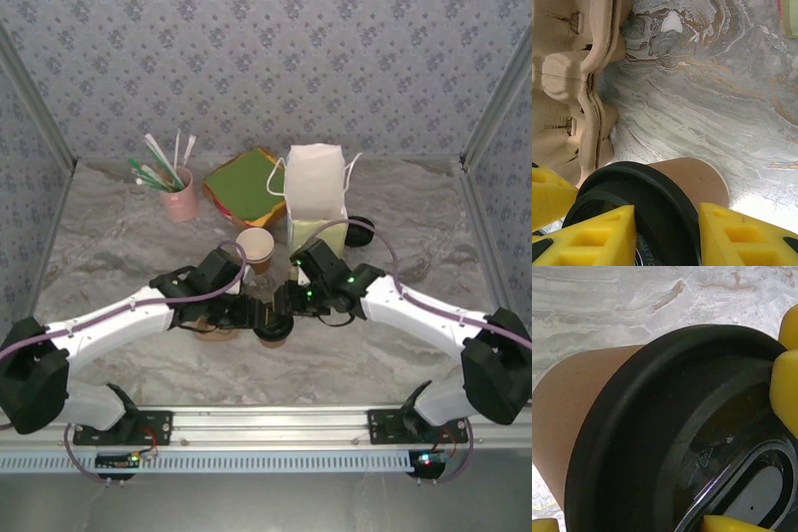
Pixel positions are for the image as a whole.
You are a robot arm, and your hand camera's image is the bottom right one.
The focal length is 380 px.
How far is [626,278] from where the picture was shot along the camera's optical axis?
0.185 m

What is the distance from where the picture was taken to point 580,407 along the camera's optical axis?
0.113 metres

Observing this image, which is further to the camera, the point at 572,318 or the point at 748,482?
the point at 572,318

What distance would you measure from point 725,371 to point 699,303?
0.134 m

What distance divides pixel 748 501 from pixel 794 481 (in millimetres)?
18

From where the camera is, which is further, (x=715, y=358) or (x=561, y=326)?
(x=561, y=326)

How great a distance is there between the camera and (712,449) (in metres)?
0.091

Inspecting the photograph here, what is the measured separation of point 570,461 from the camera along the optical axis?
3.48 inches

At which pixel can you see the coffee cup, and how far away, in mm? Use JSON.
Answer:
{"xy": [632, 454], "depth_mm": 85}

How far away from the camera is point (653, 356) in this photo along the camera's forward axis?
91 mm

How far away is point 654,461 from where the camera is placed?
0.082 metres

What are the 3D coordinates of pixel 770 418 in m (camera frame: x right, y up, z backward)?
(0.027, -0.005, -0.102)

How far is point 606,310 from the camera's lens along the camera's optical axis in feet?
0.595

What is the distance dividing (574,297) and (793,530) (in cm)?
12.9

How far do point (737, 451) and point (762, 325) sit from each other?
0.175 metres

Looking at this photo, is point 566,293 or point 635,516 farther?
point 566,293

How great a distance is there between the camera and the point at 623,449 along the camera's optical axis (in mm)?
87

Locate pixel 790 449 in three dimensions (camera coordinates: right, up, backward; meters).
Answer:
(0.034, -0.014, -0.107)
